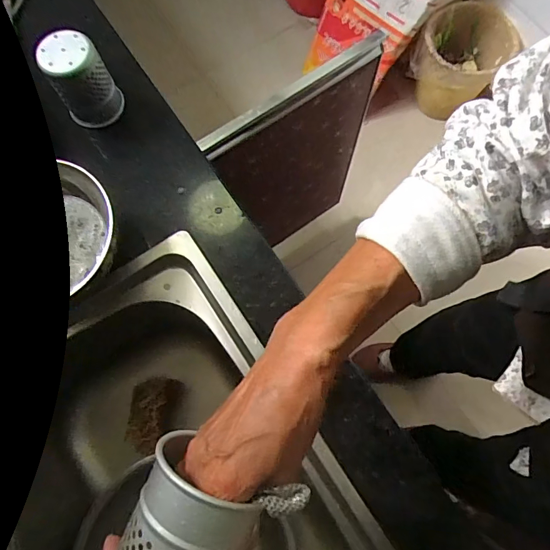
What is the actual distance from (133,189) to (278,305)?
24.8 cm

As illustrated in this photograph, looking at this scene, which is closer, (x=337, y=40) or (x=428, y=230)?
(x=428, y=230)

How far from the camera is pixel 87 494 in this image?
558mm

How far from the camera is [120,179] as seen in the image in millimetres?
553

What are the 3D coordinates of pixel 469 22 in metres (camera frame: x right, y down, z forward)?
(0.611, -0.792, 1.302)

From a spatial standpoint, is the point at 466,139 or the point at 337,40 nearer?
the point at 466,139

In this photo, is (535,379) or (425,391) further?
(425,391)

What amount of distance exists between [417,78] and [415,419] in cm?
107.0

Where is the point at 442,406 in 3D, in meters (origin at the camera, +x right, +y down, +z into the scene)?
(0.495, 0.389, 1.227)

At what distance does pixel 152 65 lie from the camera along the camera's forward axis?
157.1cm

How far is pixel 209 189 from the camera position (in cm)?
53.5

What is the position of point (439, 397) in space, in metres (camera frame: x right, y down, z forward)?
(0.487, 0.364, 1.230)

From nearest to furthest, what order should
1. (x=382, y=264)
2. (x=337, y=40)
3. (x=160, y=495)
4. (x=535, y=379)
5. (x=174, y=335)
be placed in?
(x=160, y=495), (x=382, y=264), (x=535, y=379), (x=174, y=335), (x=337, y=40)

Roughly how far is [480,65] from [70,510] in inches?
60.13

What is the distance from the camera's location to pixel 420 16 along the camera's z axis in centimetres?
118.8

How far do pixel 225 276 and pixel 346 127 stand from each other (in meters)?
0.524

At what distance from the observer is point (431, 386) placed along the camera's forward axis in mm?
1233

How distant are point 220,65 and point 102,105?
1.209 metres

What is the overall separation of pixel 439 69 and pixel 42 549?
1398 millimetres

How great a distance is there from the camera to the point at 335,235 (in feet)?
4.337

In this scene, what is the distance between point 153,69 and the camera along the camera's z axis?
158.0 cm

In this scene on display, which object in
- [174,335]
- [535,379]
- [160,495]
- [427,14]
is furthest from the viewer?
[427,14]

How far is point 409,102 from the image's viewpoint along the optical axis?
1.444 metres
